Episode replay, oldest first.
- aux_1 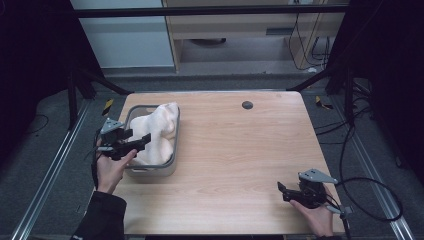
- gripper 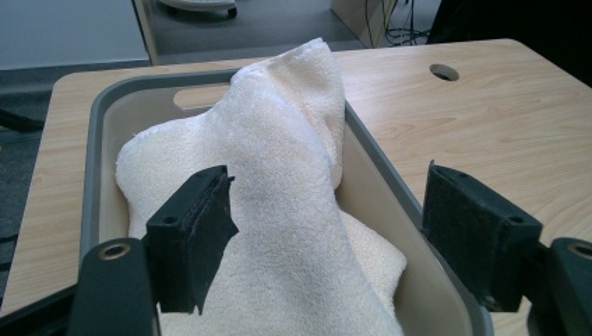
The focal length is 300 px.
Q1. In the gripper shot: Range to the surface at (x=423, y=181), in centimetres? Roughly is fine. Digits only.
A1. 33

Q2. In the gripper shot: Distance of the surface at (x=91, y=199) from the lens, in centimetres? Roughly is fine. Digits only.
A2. 17

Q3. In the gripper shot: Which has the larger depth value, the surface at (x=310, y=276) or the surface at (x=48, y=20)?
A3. surface at (x=48, y=20)

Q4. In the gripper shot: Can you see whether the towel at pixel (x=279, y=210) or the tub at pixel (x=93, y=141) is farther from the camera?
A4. tub

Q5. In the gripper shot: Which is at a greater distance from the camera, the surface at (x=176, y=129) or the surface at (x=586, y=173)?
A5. surface at (x=586, y=173)

